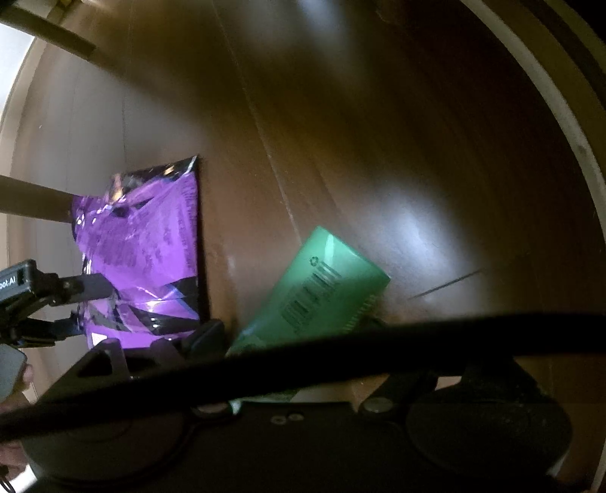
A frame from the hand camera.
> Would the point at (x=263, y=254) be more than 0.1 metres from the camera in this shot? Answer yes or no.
yes
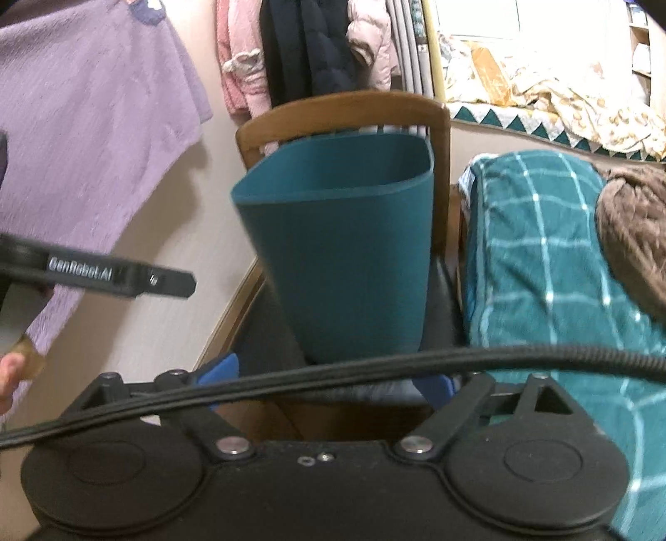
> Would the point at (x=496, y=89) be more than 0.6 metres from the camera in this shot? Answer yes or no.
yes
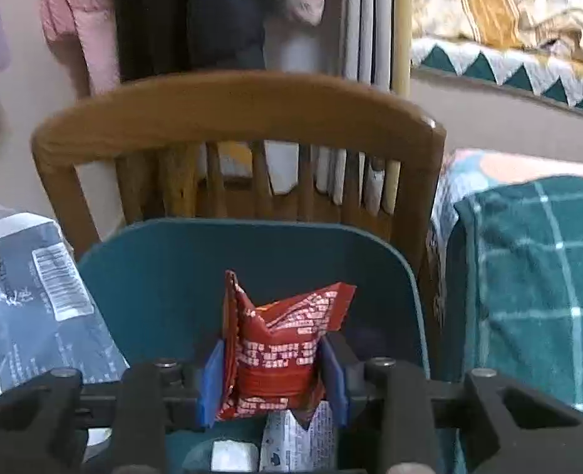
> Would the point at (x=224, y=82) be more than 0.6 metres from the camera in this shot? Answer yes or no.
no
